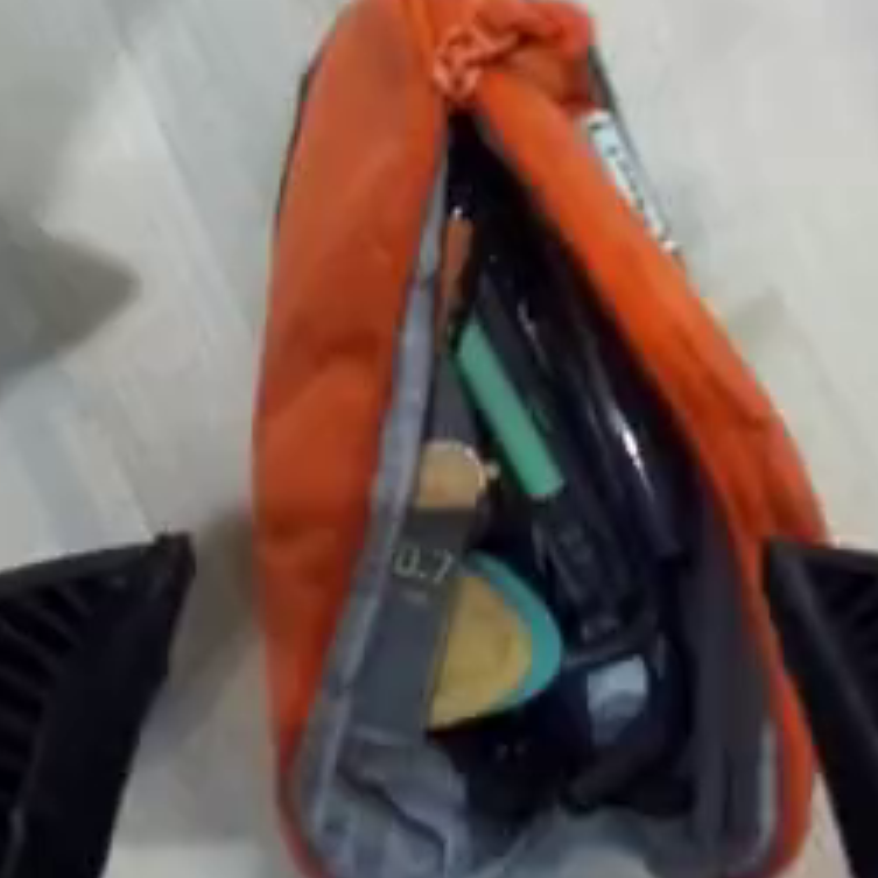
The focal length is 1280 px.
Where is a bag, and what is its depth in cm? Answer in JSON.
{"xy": [529, 477], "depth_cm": 31.7}
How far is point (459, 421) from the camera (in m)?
0.320
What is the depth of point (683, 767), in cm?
31.6
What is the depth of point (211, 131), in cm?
34.1
